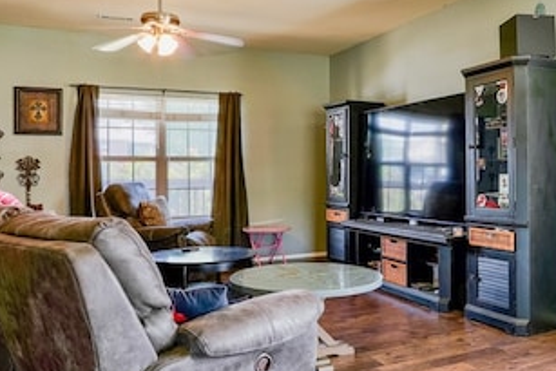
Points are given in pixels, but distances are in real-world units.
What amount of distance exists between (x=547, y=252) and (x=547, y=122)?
3.02ft

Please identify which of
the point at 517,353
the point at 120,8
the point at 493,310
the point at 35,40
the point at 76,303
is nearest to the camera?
the point at 76,303

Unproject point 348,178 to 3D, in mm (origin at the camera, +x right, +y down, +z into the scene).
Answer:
(802, -82, 5982)

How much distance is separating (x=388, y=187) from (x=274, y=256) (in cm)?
207

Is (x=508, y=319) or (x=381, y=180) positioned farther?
(x=381, y=180)

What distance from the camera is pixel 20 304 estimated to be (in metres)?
2.06

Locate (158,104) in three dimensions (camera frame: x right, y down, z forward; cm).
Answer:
(-136, -97, 676)

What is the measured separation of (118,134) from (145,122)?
33 centimetres

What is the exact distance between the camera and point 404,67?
5.68 m

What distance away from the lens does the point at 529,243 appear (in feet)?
11.6

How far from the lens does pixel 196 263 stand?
157 inches

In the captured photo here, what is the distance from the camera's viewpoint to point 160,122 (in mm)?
6775

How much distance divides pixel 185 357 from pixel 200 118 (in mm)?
5213

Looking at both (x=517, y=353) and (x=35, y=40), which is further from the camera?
(x=35, y=40)

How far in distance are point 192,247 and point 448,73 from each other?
2823 millimetres

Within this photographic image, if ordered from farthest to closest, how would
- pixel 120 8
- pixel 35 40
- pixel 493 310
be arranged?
pixel 35 40 → pixel 120 8 → pixel 493 310

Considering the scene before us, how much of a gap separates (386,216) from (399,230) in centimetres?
63

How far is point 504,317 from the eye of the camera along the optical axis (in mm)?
3637

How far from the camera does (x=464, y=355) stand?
3.22 m

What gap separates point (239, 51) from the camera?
6.97m

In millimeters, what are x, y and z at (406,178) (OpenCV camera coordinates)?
(1238, -70, 5074)

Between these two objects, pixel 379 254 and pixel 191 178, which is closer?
pixel 379 254

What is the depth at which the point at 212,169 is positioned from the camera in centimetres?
697
